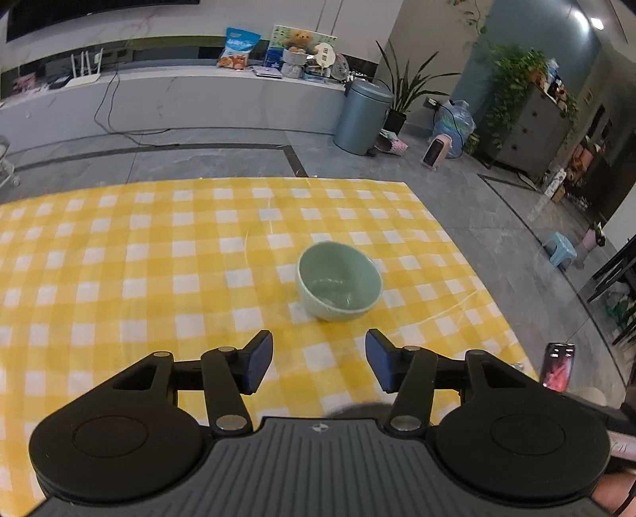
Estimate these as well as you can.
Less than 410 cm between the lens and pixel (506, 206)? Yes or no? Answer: yes
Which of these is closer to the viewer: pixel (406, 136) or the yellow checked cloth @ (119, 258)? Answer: the yellow checked cloth @ (119, 258)
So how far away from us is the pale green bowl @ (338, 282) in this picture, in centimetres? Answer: 35.0 cm
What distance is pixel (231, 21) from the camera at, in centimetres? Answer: 112.9 cm
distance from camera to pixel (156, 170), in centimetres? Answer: 104.9 cm
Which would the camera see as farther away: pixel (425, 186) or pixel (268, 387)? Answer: pixel (425, 186)
